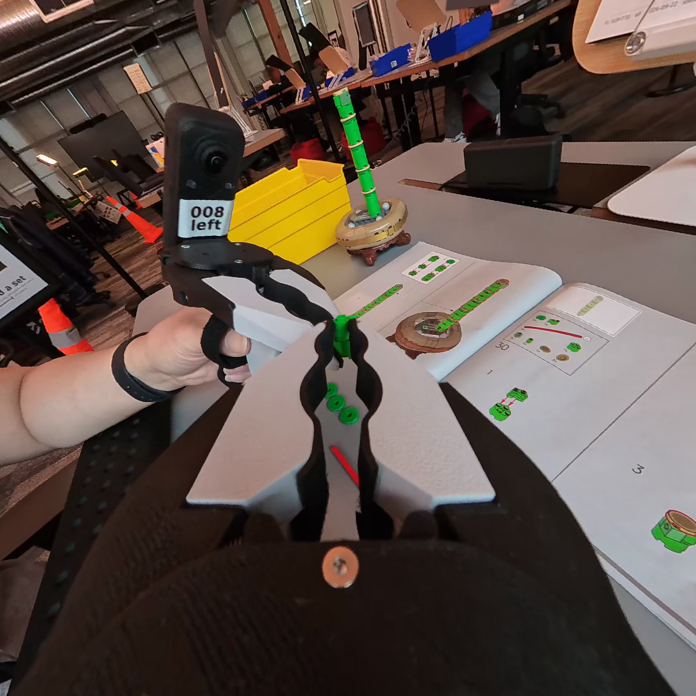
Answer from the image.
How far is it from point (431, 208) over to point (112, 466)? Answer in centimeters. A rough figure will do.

52 cm.

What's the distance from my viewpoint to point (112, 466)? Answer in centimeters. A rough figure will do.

29 cm.

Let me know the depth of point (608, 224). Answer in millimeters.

319 mm.

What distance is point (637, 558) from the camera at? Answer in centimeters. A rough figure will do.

15 cm.

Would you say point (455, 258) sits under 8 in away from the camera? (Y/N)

N.

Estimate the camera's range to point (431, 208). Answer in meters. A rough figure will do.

0.49 m.

